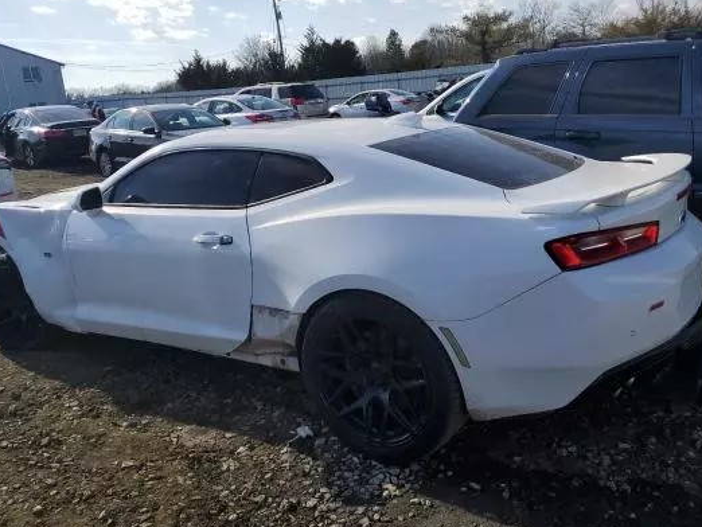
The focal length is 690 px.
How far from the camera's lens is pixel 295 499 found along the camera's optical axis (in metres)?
2.84

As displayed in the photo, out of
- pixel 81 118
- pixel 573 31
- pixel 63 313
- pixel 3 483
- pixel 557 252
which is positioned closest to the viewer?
pixel 557 252

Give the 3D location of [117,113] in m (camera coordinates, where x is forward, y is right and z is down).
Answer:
(13.50, -4.61, -2.96)

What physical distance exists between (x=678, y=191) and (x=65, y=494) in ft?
9.87

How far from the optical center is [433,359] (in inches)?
108

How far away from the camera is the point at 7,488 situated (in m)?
3.04

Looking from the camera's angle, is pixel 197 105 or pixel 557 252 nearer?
pixel 557 252

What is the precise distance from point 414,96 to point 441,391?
22.7 m

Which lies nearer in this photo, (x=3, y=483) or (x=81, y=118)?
(x=3, y=483)

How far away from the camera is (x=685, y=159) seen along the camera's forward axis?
137 inches

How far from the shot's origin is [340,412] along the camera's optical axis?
3109mm

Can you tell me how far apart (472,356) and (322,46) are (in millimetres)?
43785

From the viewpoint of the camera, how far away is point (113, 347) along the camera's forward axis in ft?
15.1

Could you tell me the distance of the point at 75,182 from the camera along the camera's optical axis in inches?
559

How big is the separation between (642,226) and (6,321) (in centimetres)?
411

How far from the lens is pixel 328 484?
293 centimetres

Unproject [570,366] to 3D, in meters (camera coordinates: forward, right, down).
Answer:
(2.59, 0.82, 0.39)

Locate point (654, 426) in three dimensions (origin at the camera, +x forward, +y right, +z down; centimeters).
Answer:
(317, 139, 75)

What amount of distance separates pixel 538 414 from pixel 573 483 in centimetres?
35

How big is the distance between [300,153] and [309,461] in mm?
1459

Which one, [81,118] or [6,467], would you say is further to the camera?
[81,118]

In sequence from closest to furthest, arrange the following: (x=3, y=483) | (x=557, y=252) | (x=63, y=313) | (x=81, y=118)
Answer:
(x=557, y=252) < (x=3, y=483) < (x=63, y=313) < (x=81, y=118)

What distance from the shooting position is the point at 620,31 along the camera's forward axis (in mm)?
37988
